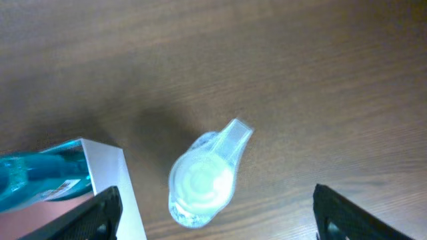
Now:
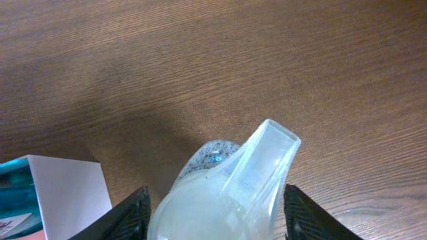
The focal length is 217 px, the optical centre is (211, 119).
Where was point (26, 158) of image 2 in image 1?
[80, 140]
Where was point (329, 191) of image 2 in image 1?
[304, 177]
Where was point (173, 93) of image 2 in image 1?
[180, 94]
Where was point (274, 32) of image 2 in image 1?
[266, 45]
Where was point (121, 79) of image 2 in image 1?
[139, 82]
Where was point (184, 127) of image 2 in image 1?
[189, 122]
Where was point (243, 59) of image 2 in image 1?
[239, 67]
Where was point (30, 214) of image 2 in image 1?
[79, 180]
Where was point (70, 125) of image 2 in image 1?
[98, 118]
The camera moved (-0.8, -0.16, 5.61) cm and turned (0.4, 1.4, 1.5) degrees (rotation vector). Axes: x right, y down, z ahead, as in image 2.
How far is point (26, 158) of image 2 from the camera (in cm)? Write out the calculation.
In image 1: (80, 140)
Lens distortion: small
With the camera's turn undone = (80, 140) rotated by (-0.4, -1.4, -1.5) degrees = (73, 145)
Parallax in x = 73 - 26 = 47 px
Pixels from centre = 73 - 211 = -138 px
Depth = (focal length * move right - pixels from centre * move ahead) / parallax = (217 * (-0.8) - (-138) * 5.61) / 47 = (-173.6 - (-774.18)) / 47 = 600.58 / 47 = 12.8 cm
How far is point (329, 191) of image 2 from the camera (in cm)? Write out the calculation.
In image 1: (304, 177)
Lens distortion: small
With the camera's turn undone = (304, 177) rotated by (-0.4, -1.4, -1.5) degrees = (299, 176)
Parallax in x = 299 - 329 = -30 px
Pixels from centre = 299 - 211 = 88 px
Depth = (focal length * move right - pixels from centre * move ahead) / parallax = (217 * (-0.8) - 88 * 5.61) / (-30) = (-173.6 - 493.68) / (-30) = -667.28 / (-30) = 22.2 cm
